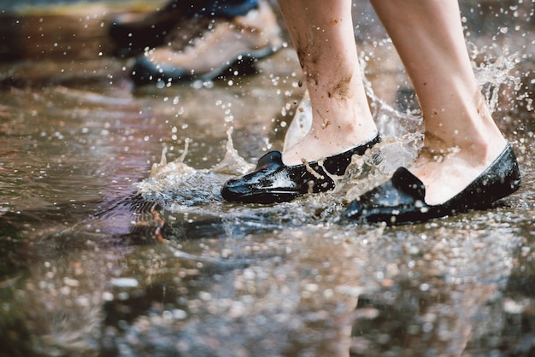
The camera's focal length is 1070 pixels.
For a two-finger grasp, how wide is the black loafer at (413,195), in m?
0.08 m

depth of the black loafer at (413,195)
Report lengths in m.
1.41 m

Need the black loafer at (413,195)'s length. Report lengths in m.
0.23 m

